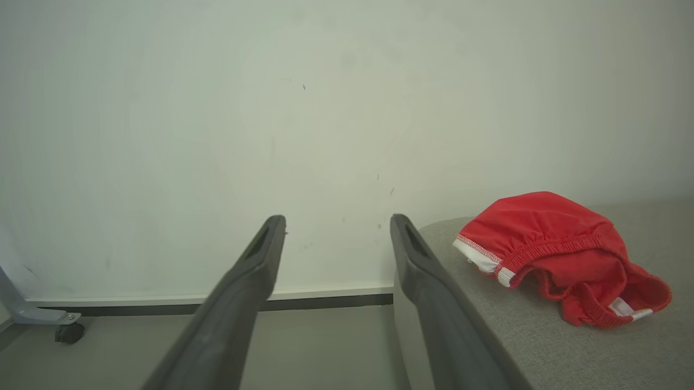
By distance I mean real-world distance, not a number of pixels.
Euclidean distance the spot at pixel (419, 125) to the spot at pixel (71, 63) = 29.0 inches.
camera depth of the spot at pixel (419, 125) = 22.0 inches.
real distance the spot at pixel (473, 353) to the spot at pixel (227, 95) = 24.3 inches.
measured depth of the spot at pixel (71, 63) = 19.8 inches.
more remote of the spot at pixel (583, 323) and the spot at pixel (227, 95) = The spot at pixel (227, 95).
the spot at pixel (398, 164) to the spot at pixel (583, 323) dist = 16.7 inches.
